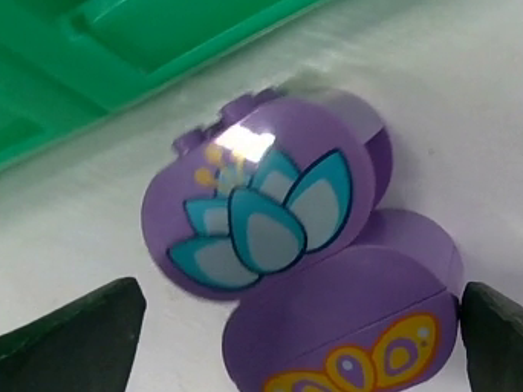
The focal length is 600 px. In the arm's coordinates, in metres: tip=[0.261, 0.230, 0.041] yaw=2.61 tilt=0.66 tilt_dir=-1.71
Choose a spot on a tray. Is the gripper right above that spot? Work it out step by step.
Tray: pixel (199, 9)
Where the gripper would land: (297, 294)
Error right in the image ≈ -0.015 m
Error up in the image ≈ 0.067 m
Image right, in the arm's axes = (cos(yaw), sin(yaw)) = (cos(2.61), sin(2.61)) = (-0.862, 0.507)
Image up, in the arm's axes = (-sin(yaw), cos(yaw)) = (-0.507, -0.862)
Move = error right × image right + error up × image up = -0.015 × (-0.862, 0.507) + 0.067 × (-0.507, -0.862) = (-0.021, -0.065) m
Goal = tip + move = (0.261, 0.230) + (-0.021, -0.065) = (0.240, 0.165) m
Length of the move = √((-0.021)² + (-0.065)²) = 0.068 m
Lined up (within 0.02 m)? 0.068 ≥ 0.02, so no
